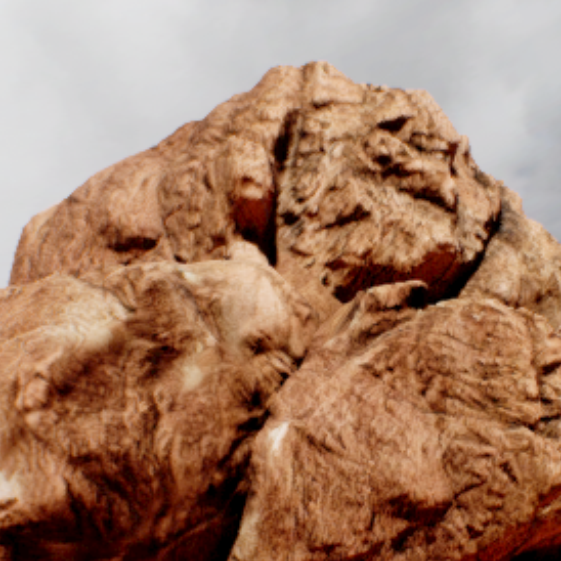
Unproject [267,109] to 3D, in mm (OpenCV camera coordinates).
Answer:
(-367, -7063, 28606)

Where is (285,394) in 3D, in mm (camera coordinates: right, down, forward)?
(240, 3736, 21356)

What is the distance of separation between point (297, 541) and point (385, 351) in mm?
6551

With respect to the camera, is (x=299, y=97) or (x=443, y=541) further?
(x=299, y=97)

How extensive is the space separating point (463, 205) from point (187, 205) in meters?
11.3

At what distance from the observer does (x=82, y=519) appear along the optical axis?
15.5 meters

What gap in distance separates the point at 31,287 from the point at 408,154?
15328 mm

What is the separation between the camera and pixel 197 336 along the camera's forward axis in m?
20.0

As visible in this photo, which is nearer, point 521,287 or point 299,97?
point 521,287

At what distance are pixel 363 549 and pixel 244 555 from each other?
11.7 feet

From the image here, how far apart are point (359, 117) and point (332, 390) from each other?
13.2 metres

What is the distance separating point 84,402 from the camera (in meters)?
16.6

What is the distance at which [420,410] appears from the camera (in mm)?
19961

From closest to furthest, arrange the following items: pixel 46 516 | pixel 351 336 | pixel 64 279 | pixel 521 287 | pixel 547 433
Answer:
1. pixel 46 516
2. pixel 64 279
3. pixel 547 433
4. pixel 351 336
5. pixel 521 287

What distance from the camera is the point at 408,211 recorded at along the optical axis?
1015 inches

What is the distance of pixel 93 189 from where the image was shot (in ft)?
106

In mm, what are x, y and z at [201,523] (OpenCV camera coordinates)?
(-2152, 6854, 18464)

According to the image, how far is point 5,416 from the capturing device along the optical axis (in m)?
14.8

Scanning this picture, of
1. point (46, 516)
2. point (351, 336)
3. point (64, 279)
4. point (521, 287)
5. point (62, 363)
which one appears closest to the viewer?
point (46, 516)

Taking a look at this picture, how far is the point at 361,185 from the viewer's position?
26572 millimetres

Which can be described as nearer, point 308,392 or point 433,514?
point 433,514

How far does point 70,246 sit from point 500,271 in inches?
716

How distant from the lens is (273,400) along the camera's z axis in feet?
71.1
